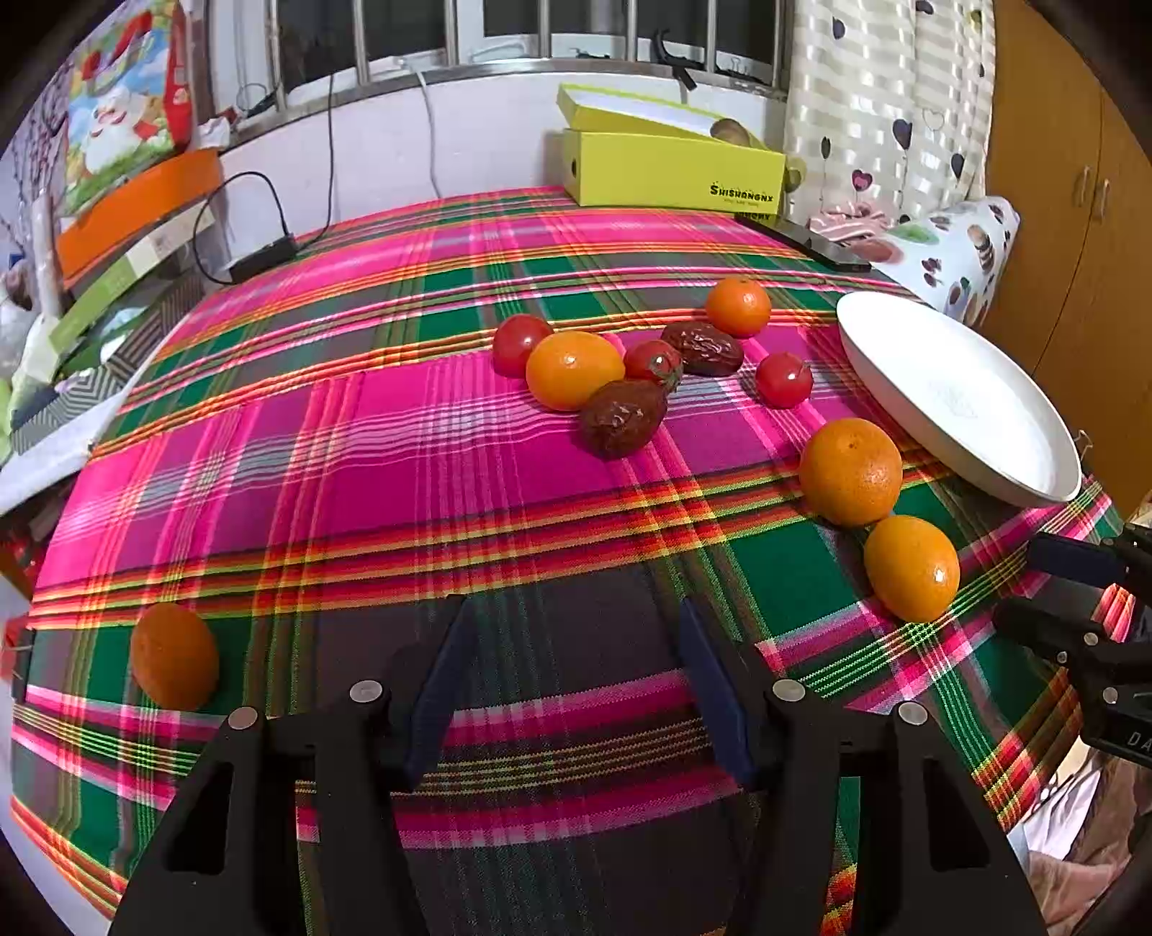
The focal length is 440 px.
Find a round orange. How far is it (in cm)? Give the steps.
Pixel: (569, 365)
Edges: (532, 394), (608, 341)
Span in the image = √((608 - 532)² + (394 - 341)²) = 93 px
Physical span ≈ 3.7 cm
Distance from the camera = focal length × physical span / span in the image = 440 × 3.7 / 93 = 17.5 cm
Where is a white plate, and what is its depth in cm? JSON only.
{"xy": [950, 397], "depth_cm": 19.5}
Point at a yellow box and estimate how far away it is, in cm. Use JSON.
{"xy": [646, 170], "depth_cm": 41.4}
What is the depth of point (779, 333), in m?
0.24
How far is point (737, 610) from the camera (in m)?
0.12
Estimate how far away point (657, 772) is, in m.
0.10
